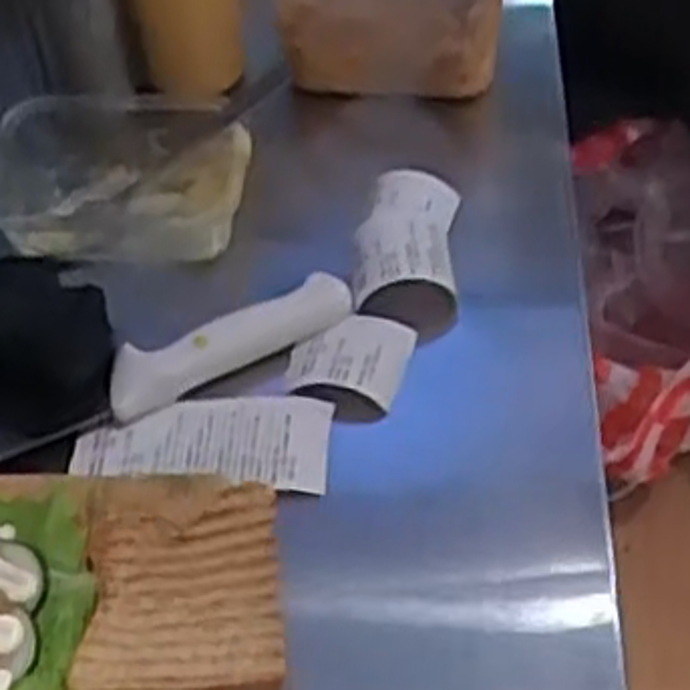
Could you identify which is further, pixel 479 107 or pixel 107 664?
pixel 479 107

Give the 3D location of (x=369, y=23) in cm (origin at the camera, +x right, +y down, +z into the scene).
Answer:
(1.4, -18.3, 76.7)

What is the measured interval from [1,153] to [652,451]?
85.6 cm

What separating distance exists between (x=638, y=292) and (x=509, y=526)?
0.41 m

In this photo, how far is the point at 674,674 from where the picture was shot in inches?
60.21

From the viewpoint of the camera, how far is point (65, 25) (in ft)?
2.65

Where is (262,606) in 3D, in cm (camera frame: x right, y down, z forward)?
(-3.6, 11.4, 57.6)

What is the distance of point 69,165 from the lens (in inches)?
31.47

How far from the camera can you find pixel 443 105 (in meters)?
0.81

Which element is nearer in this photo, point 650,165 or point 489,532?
point 650,165

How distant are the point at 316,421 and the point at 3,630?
18.8cm

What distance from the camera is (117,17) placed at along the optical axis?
0.79 meters

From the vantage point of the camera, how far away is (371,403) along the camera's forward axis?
0.67m

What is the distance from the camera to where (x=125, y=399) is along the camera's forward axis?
2.180 ft

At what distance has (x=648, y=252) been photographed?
4.845ft

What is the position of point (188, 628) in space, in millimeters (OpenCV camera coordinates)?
(-68, 124, 575)

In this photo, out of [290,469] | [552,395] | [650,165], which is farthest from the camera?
[552,395]

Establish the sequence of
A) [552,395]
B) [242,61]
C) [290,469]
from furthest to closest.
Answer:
[552,395] → [242,61] → [290,469]

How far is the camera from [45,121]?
784 millimetres

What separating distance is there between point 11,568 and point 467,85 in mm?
405

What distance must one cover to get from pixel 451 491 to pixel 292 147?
2.885 feet

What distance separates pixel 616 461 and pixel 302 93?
71.2cm

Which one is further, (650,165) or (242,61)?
(650,165)
